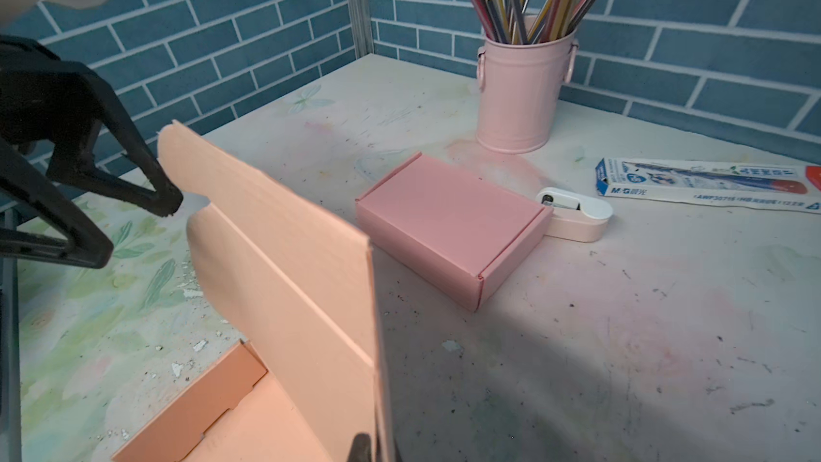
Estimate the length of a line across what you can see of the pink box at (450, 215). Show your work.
True span ~ 11.0 cm
Endpoints: (412, 269), (478, 177)
Span in pixels = sqrt((478 - 412)**2 + (269 - 177)**2) = 113 px
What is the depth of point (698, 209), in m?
0.32
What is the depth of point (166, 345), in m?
0.31
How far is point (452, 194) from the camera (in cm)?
31.9
